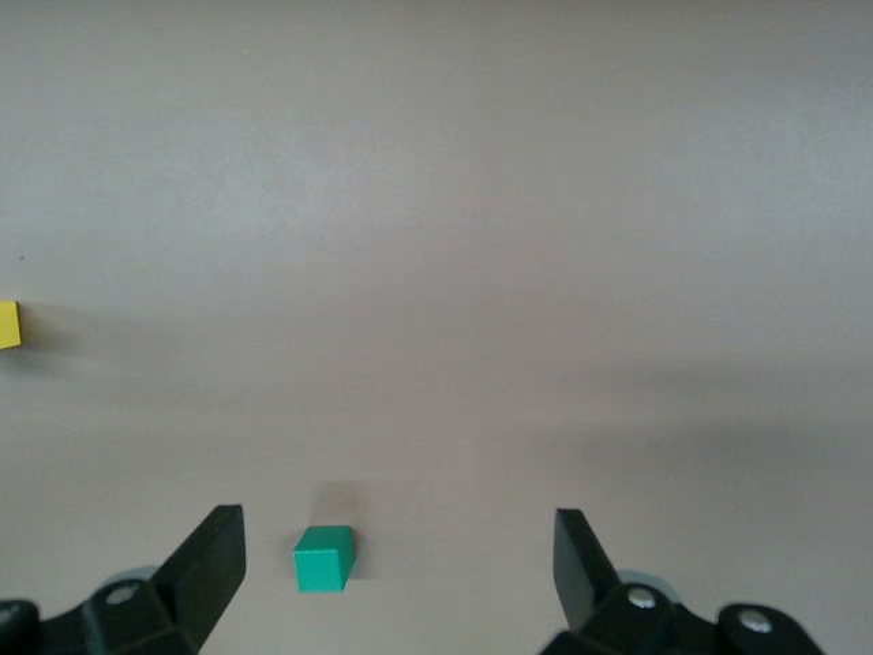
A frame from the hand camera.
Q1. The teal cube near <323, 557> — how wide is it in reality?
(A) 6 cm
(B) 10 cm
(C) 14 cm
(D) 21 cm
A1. (A)

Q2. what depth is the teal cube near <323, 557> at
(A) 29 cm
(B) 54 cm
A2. (B)

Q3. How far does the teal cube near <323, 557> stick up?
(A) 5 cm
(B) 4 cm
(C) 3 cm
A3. (A)

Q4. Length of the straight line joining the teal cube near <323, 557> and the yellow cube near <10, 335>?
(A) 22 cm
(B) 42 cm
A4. (B)

